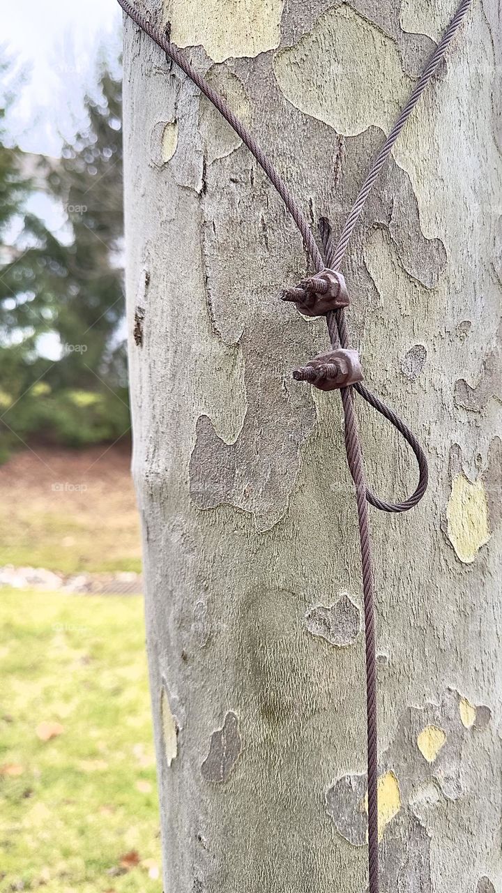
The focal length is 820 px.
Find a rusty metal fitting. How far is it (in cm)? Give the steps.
Location: (331, 370)
Endpoints: (293, 377), (360, 364)
Size in pixels = √((360 − 293)² + (377 − 364)²) = 68 px
Actual size ≈ 4.0 cm
Distance from the camera = focal length × actual size / size in pixels = 820 × 4.0 / 68 = 48.2 cm
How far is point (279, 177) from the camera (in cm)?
50.4
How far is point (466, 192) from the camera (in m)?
0.529
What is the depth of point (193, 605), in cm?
54.7
